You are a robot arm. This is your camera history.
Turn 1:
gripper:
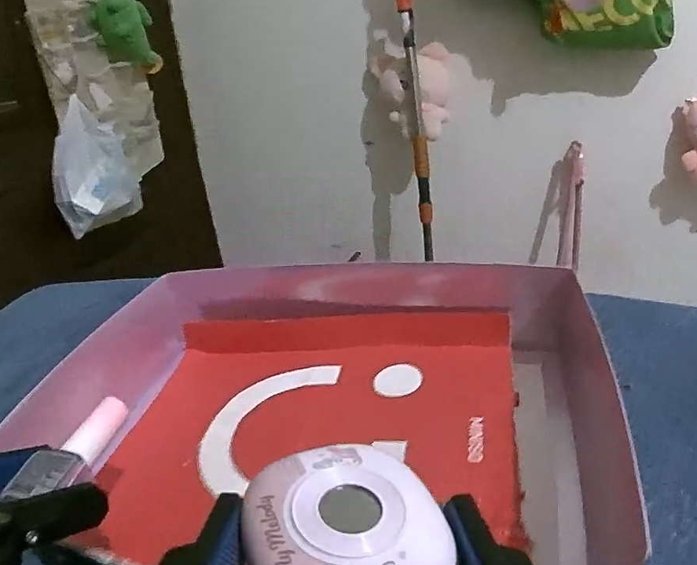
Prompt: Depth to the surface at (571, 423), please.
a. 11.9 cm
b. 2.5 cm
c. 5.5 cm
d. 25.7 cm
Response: d

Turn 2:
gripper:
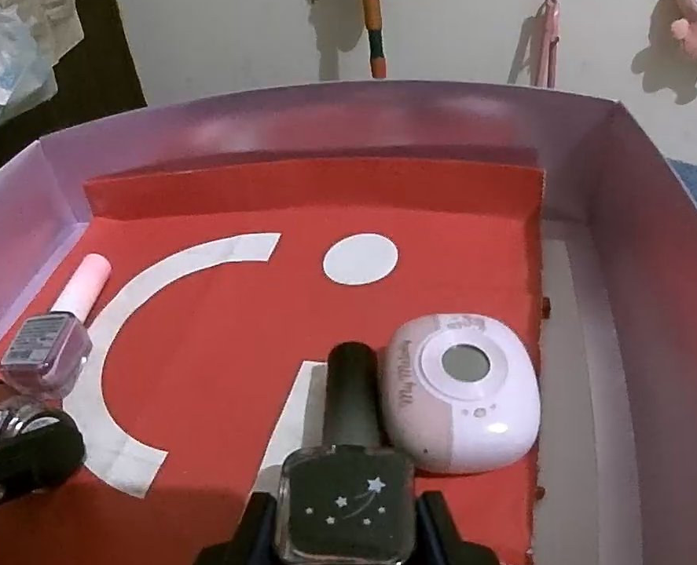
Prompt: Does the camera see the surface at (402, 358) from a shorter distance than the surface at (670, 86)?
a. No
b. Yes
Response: b

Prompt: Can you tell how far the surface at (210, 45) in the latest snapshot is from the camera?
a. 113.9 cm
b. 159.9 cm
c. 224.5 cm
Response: a

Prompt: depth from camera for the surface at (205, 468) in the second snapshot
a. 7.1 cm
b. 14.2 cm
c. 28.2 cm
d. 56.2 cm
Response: b

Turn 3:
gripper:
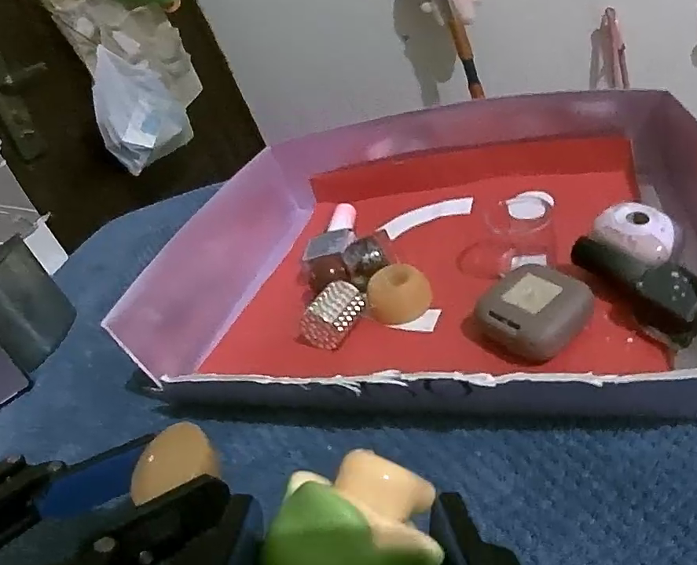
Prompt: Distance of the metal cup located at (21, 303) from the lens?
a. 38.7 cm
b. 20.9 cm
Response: a

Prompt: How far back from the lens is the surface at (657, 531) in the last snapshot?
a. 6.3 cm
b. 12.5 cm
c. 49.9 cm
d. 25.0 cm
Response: b

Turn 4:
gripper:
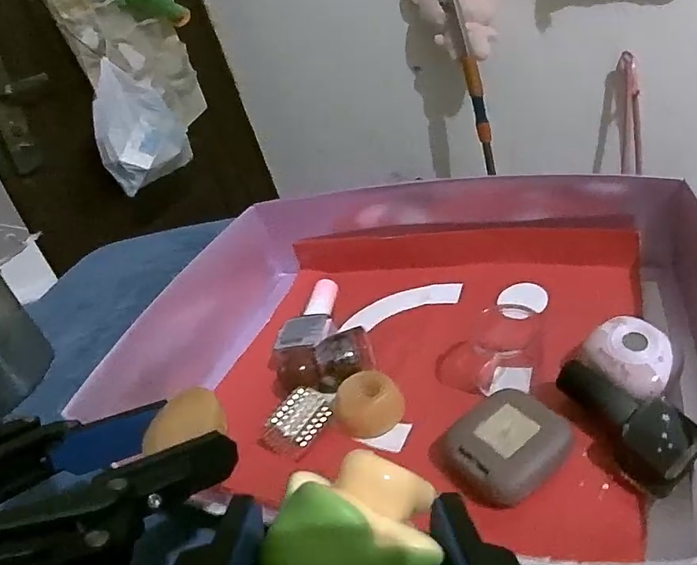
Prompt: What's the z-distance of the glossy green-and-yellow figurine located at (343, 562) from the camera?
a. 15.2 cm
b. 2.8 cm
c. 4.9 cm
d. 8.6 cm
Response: d

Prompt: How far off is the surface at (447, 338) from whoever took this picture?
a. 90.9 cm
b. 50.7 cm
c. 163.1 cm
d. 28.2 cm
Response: d

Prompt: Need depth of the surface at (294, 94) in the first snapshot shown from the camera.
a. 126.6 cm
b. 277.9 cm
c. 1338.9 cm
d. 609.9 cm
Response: a

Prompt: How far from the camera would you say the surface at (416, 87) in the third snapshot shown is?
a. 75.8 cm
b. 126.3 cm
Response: b

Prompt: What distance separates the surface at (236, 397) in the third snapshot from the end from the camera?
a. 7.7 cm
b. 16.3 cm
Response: b

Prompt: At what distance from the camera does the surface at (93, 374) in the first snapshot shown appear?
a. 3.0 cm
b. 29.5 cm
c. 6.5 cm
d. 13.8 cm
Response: b

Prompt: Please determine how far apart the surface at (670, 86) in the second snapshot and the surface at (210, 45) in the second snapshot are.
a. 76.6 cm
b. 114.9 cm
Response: b

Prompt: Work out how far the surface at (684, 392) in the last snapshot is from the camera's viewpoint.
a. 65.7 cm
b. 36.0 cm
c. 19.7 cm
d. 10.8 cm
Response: c

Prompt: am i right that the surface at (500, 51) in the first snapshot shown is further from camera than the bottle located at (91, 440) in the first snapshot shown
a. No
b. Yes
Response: b

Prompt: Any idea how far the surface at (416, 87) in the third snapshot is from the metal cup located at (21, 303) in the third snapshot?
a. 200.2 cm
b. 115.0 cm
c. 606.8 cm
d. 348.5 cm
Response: b

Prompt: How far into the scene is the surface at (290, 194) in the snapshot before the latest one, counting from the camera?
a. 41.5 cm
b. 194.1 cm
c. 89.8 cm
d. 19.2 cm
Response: a

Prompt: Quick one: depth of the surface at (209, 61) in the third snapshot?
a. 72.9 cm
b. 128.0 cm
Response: b

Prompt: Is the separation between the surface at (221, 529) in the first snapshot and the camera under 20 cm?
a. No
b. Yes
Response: b

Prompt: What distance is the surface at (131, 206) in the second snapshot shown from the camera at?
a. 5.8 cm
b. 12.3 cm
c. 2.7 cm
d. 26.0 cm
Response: d

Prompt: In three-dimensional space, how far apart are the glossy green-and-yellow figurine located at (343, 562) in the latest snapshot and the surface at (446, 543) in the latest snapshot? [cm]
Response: 2.2 cm

